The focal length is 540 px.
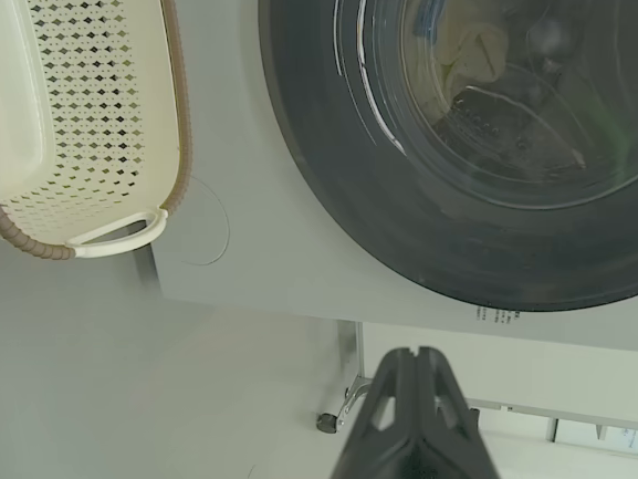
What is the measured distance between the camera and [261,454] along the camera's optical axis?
3.451 feet

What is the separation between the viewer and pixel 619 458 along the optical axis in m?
3.272

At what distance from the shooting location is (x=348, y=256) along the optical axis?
1.849 feet

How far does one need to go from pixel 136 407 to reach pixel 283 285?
0.262 meters

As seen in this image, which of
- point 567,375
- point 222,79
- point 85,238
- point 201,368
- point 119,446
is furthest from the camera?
point 567,375

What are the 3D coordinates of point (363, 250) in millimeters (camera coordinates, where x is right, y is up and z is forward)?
(46, -12, 556)

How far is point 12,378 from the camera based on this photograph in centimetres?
53.3

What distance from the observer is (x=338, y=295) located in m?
0.586

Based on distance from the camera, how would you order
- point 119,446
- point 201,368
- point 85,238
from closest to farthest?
point 85,238 → point 119,446 → point 201,368

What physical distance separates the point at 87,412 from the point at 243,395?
0.374m

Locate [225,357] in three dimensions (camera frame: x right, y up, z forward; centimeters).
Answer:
(-15.1, -19.5, 89.9)

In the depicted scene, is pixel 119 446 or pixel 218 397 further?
pixel 218 397

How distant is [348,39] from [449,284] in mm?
237

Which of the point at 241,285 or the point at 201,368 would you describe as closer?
the point at 241,285

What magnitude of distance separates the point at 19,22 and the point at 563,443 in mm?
3918

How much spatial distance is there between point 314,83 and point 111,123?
193 mm

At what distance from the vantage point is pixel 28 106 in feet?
1.746

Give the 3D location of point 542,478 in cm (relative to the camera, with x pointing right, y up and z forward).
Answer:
(146.6, -159.1, 327.9)

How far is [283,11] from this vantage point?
0.481m

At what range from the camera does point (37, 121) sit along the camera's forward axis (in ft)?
1.768

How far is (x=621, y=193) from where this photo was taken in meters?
0.455

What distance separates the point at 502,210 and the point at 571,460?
3.573 metres

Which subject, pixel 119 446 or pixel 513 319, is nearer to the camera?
pixel 513 319
